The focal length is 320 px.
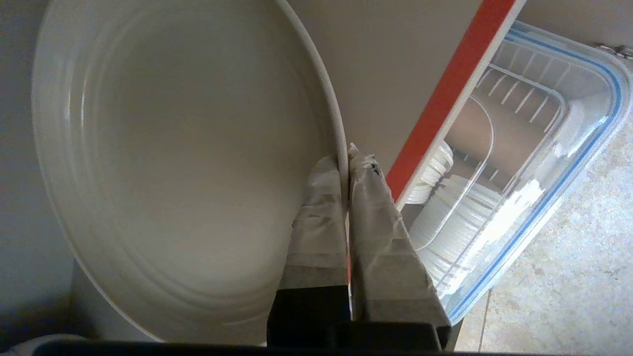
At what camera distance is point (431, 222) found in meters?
0.33

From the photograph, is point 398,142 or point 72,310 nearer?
point 398,142

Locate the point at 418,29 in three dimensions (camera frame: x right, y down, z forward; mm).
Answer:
(37, -55, 115)

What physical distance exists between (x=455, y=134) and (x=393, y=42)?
23.7cm

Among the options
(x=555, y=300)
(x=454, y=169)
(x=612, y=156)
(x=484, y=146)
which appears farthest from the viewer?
(x=555, y=300)

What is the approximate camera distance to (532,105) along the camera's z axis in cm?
25.8

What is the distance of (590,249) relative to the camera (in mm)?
494

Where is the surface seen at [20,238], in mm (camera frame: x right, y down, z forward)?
(-277, 54, 293)

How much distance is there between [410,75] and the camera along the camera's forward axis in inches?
4.69

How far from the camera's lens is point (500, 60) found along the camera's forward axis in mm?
279

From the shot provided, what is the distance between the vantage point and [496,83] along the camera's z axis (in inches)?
11.06

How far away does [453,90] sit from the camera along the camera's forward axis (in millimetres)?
112

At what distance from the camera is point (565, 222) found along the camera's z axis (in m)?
0.51

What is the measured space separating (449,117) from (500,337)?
0.64 meters

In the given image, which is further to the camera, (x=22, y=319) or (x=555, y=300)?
(x=555, y=300)

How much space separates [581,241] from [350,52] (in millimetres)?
567

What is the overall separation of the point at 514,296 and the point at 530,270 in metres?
0.06
